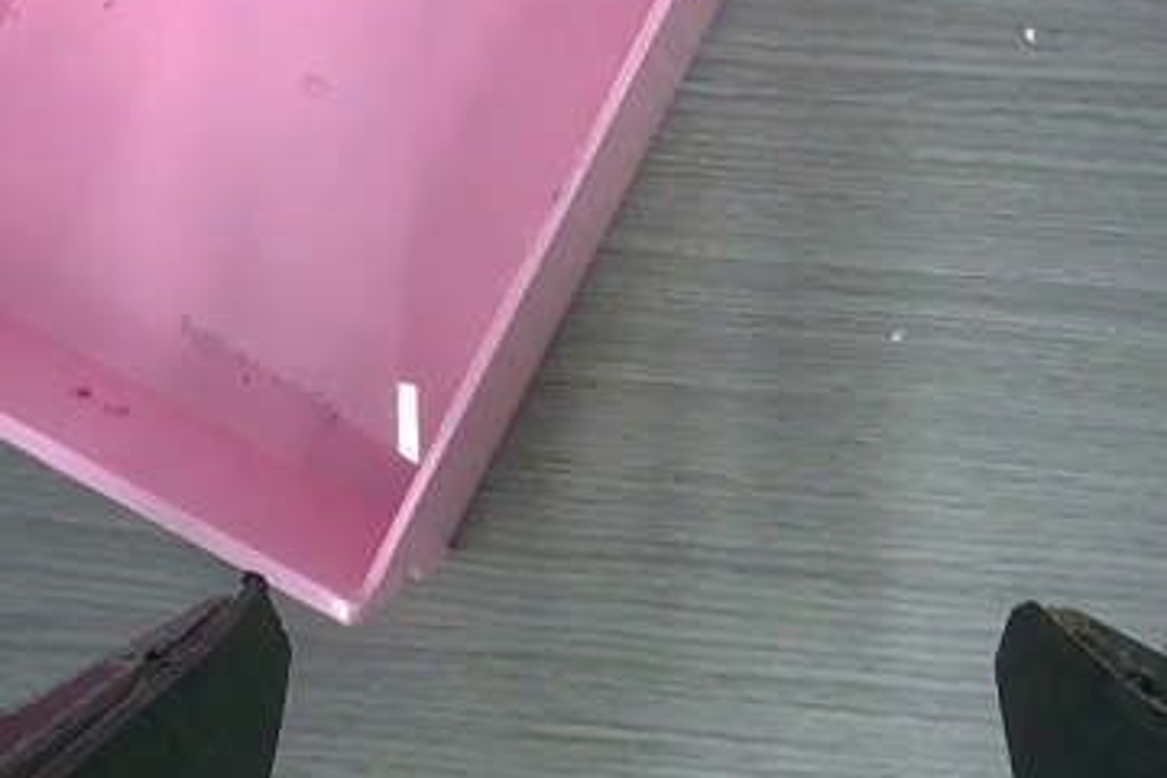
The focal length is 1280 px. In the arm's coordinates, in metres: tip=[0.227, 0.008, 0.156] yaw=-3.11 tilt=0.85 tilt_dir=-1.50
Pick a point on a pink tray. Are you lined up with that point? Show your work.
Pink tray: at (196, 66)
Where the gripper would land if lowered vertically: (684, 542)
Offset right in the picture: about -0.110 m
Offset up in the picture: about 0.108 m
Picture right, in the arm's axes = (cos(yaw), sin(yaw)) = (cos(-3.11), sin(-3.11)) = (-1.000, -0.032)
Picture up, in the arm's axes = (-sin(yaw), cos(yaw)) = (0.032, -1.000)
Move = offset right * picture right + offset up * picture up = -0.110 * (-1.000, -0.032) + 0.108 * (0.032, -1.000) = (0.113, -0.104) m
New position = tip + move = (0.227, 0.008) + (0.113, -0.104) = (0.340, -0.096) m
Length of the move = sqrt(0.113^2 + (-0.104)^2) = 0.154 m
Lined up (within 0.02 m)? 0.154 >= 0.02, so no
